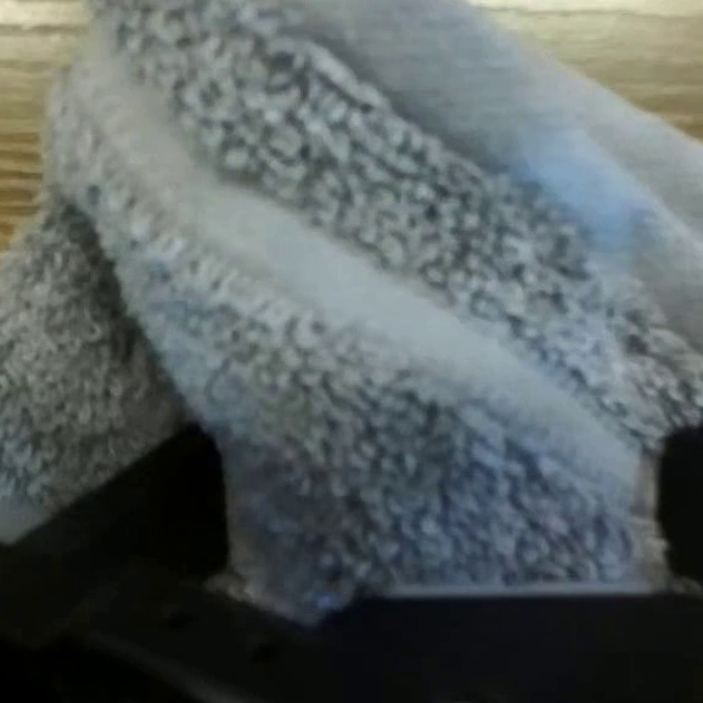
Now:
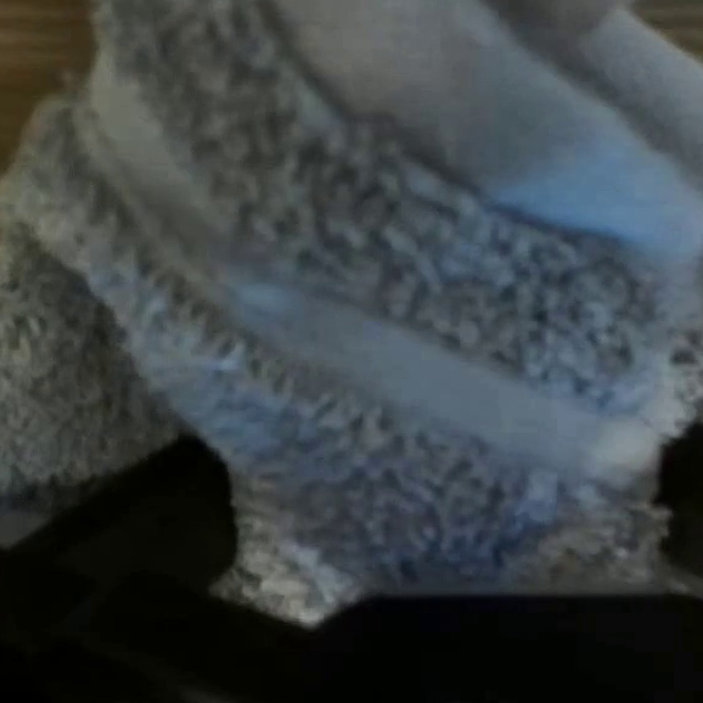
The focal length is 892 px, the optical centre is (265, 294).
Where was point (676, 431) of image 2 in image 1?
moved
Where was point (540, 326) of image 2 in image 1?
moved
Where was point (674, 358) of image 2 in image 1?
moved
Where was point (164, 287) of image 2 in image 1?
moved
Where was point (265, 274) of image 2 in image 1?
moved
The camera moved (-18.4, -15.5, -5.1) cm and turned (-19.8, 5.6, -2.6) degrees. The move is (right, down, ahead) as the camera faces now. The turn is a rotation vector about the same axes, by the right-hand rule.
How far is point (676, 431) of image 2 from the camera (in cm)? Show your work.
In image 1: it moved, so can't triangulate
Estimated depth ≈ 12.7 cm
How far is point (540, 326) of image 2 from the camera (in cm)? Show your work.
In image 1: it moved, so can't triangulate
Estimated depth ≈ 11.7 cm
